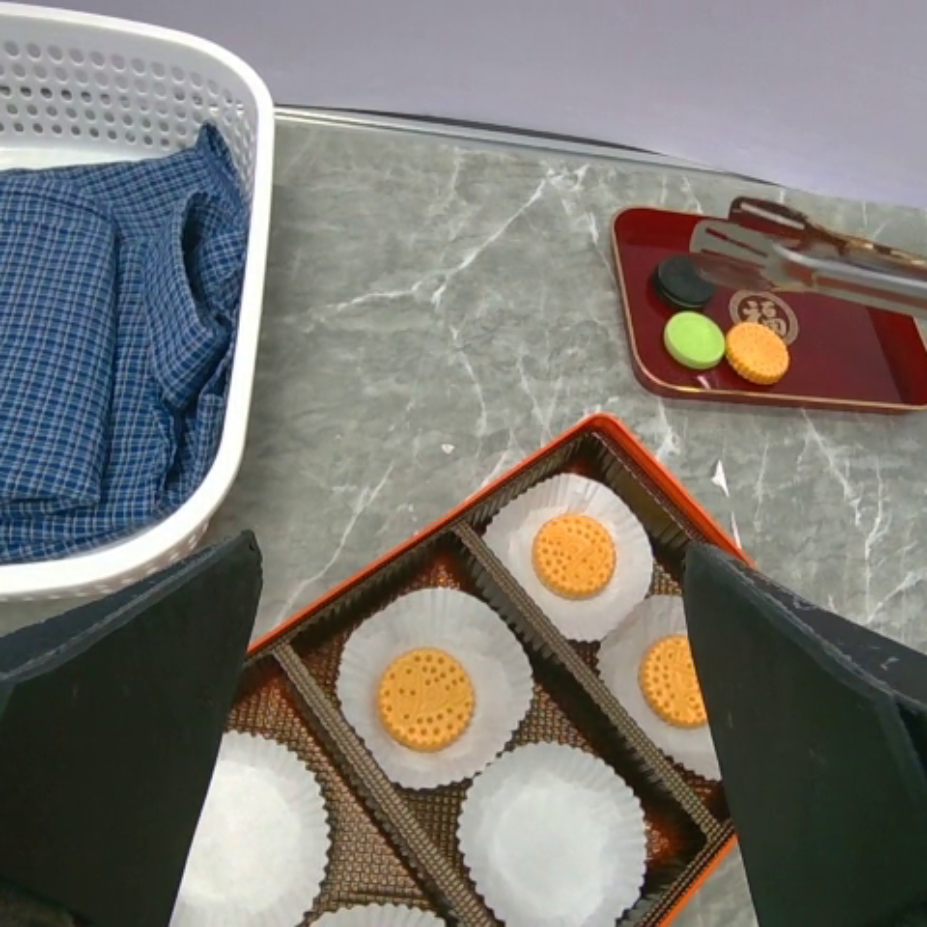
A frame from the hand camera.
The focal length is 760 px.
Moving the folded blue checked cloth at (20, 348) over to the white basket at (252, 172) requires a horizontal shift in the frame to the right.
Considering only the image's vertical axis, the way the folded blue checked cloth at (20, 348) lies from the white basket at (252, 172) is down.
